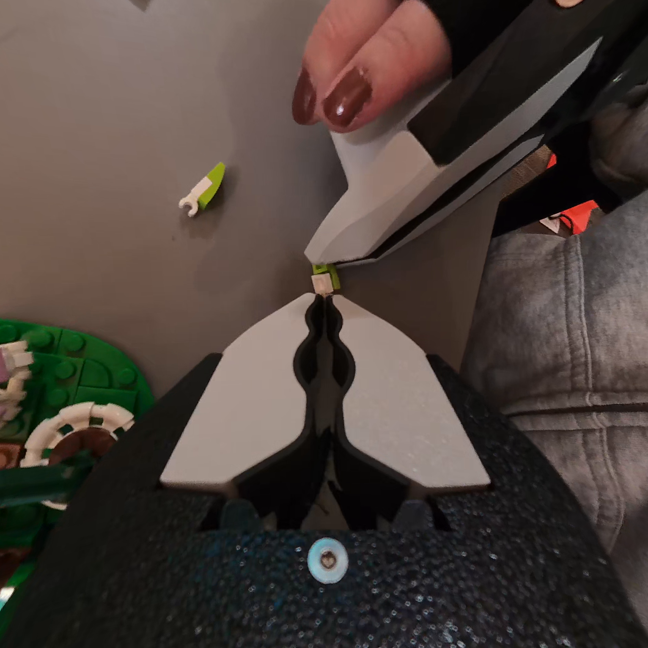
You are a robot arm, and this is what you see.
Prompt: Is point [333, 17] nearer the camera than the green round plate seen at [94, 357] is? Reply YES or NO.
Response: YES

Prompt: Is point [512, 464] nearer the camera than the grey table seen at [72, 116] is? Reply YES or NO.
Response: YES

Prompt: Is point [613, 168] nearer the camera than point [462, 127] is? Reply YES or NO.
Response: NO

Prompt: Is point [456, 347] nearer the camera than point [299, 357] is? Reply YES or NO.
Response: NO

